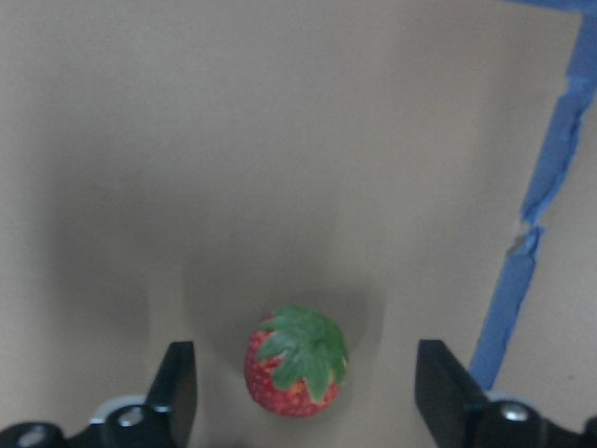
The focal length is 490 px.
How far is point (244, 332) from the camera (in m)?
0.161
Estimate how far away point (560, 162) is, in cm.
14.0
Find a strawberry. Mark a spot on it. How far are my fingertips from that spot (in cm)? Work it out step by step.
Where the fingertips would meet: pixel (306, 367), depth ≈ 15.9 cm
Strawberry: pixel (296, 355), depth ≈ 13.8 cm
Forward = object depth - fingertip depth = 13.8 - 15.9 = -2.1 cm
Right of the fingertips ≈ -0.4 cm
Down from the fingertips ≈ -0.8 cm
Total distance = √(forward² + right² + down²) = √((-2.1)² + (-0.4)² + (-0.8)²) = 2.3 cm
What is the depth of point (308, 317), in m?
0.148
